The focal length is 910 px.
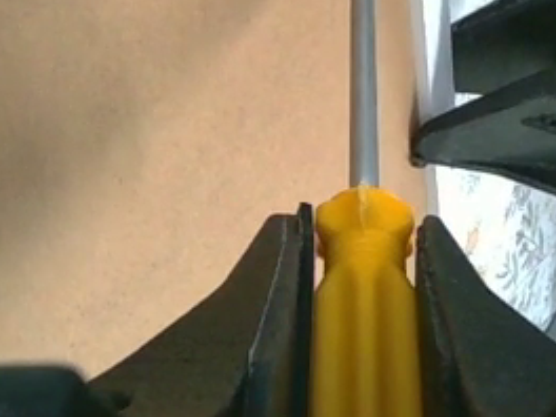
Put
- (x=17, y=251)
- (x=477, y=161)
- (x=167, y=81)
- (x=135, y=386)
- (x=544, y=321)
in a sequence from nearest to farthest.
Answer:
(x=135, y=386)
(x=17, y=251)
(x=167, y=81)
(x=477, y=161)
(x=544, y=321)

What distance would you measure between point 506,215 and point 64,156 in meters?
0.327

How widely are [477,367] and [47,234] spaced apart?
116 millimetres

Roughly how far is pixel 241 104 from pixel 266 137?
0.053 feet

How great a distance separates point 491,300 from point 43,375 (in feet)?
0.237

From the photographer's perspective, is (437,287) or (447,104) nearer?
(437,287)

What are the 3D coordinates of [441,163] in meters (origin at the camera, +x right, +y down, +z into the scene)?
(0.052, -0.014, 0.282)

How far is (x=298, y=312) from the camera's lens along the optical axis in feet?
0.350

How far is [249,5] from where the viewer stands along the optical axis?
8.48 inches

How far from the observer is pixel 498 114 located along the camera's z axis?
0.263m

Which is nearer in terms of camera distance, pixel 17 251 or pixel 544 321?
pixel 17 251

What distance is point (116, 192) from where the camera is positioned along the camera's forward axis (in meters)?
0.193

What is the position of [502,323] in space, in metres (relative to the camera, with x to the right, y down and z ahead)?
(0.024, 0.012, 0.095)

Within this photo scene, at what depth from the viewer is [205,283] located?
230mm

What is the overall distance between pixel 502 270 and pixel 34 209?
1.153 feet

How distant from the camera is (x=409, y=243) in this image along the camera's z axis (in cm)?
13.5

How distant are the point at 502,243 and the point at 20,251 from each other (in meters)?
0.337

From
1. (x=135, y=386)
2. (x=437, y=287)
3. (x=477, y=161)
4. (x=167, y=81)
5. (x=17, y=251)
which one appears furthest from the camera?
(x=477, y=161)

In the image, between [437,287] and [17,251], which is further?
[17,251]

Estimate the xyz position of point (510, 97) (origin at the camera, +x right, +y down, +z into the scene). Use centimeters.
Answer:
(6.9, -3.3, 26.1)

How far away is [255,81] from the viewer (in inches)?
8.92

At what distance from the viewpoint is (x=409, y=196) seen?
0.305m

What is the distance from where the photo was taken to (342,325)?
115 millimetres
